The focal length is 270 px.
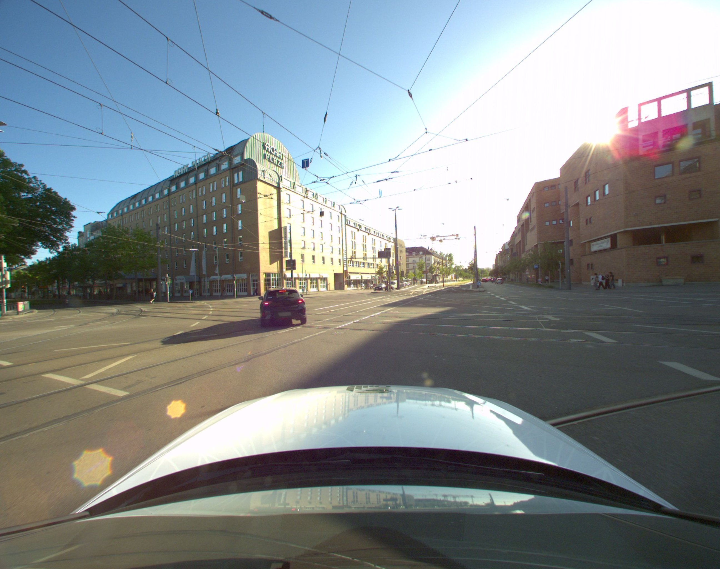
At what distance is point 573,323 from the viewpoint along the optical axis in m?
8.04

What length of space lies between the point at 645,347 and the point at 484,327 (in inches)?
131

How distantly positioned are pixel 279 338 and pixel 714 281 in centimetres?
4234

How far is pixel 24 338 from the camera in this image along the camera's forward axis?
787cm

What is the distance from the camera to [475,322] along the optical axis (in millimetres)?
9024

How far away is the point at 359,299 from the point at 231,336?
45.5ft

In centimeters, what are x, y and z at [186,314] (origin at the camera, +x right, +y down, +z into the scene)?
(-865, 153, 1305)

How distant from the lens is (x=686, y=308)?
1054cm

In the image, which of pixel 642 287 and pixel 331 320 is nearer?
pixel 331 320

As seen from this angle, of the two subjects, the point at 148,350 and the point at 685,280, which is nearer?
the point at 148,350

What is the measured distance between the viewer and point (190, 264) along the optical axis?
46619 mm

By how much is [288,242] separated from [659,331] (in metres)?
48.4

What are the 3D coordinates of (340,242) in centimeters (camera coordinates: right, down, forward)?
(-621, -1038, 6963)

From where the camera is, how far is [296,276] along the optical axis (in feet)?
173

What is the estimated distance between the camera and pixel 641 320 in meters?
8.32

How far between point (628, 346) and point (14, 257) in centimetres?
4689

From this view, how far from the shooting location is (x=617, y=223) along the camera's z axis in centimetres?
3262

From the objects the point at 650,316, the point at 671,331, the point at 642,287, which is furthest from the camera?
the point at 642,287

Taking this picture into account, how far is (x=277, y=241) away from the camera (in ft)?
158

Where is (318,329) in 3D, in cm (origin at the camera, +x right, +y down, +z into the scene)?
(-148, 145, 855)

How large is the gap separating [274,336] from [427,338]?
416 cm

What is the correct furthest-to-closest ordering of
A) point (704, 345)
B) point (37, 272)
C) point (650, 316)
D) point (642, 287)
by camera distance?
point (37, 272) → point (642, 287) → point (650, 316) → point (704, 345)

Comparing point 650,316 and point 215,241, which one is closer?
point 650,316
